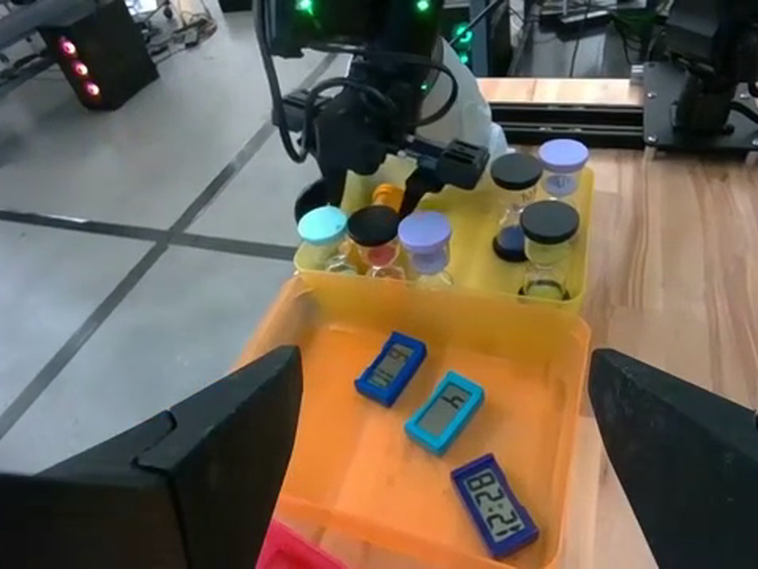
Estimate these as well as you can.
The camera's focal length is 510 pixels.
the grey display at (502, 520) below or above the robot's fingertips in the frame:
Below.
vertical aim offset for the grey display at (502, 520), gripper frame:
Down 203 mm.
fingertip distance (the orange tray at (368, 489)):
300 mm.
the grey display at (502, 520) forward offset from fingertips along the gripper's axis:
168 mm.
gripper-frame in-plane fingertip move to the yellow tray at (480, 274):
Right 61 mm; down 106 mm.
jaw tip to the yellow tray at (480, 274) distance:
411 mm.
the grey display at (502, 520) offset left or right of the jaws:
Right 51 mm.
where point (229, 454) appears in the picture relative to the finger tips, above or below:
Below.
